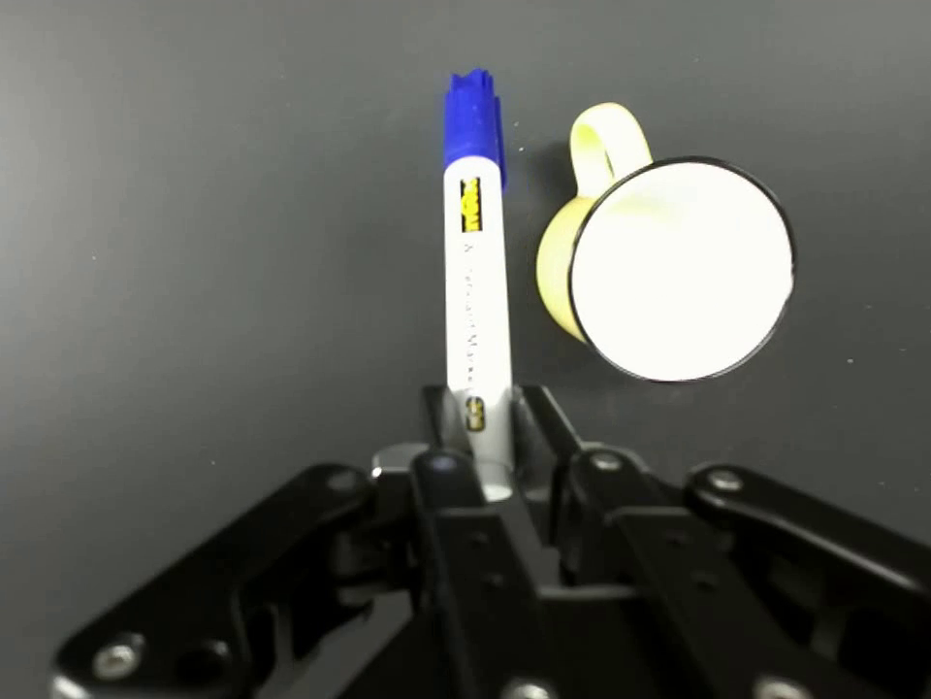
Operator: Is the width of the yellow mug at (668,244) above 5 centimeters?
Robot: Yes
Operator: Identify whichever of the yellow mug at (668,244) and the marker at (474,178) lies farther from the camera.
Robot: The yellow mug, I'd say.
